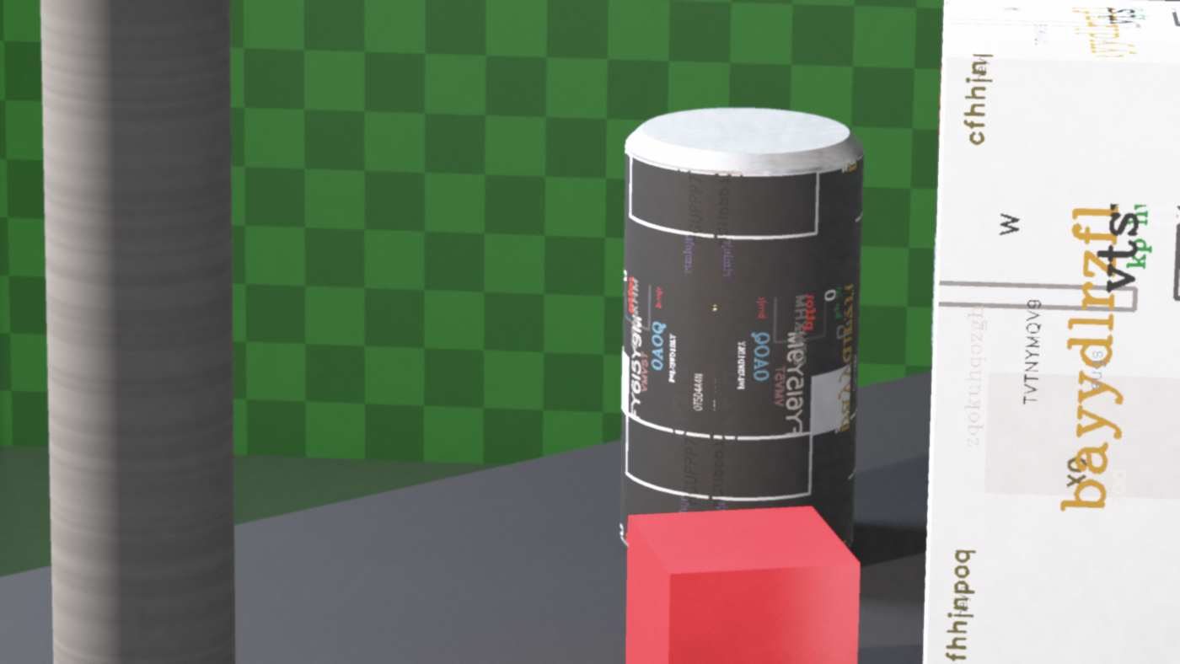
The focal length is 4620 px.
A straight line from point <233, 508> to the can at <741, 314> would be 0.70 m long.
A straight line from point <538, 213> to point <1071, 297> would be 3.47 m long.
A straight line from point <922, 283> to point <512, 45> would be 0.46 m long.
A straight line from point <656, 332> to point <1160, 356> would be 0.23 m long.
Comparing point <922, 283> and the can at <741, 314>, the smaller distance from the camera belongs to the can at <741, 314>.
